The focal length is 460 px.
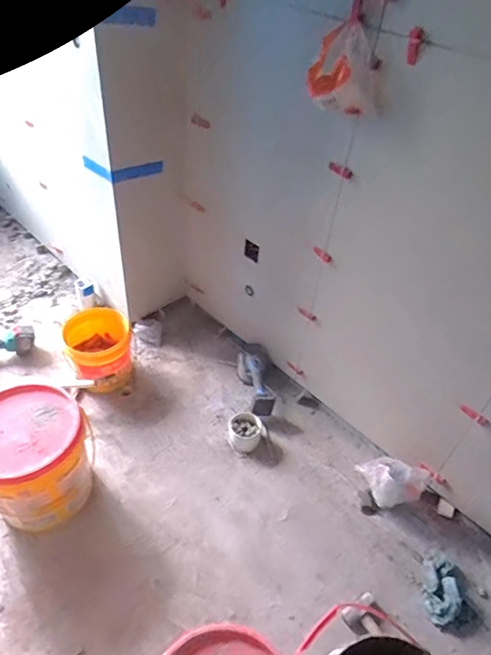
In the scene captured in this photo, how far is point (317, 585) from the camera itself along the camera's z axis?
4.374 feet

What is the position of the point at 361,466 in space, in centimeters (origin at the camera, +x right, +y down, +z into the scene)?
(38.3, 45.9, 152.5)

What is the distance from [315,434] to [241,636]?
86.8cm

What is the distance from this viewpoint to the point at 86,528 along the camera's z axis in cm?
142.0

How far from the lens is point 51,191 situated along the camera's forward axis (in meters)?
1.977

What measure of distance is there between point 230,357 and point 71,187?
0.944 metres

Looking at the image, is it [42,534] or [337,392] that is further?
[337,392]

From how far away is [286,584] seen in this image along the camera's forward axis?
1.330 meters

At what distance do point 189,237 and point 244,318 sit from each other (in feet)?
1.300

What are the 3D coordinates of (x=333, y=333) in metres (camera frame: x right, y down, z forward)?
(0.301, 0.021, 1.586)

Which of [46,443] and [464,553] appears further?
[464,553]

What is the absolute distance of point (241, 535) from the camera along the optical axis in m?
1.431

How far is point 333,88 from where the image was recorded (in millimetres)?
1114

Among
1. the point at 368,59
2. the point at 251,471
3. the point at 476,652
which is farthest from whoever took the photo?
the point at 251,471

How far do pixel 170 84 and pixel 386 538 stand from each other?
1.619 m

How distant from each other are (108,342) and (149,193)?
609 millimetres

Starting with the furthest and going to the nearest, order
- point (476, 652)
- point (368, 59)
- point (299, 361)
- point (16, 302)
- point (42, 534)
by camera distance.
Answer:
1. point (16, 302)
2. point (299, 361)
3. point (42, 534)
4. point (476, 652)
5. point (368, 59)

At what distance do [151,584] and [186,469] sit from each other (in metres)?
0.372

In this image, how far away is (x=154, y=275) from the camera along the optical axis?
2070 mm

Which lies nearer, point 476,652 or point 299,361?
point 476,652

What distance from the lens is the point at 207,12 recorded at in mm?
1303

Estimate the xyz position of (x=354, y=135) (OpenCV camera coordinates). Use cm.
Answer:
(27.6, -48.7, 117.0)

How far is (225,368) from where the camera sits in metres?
1.968
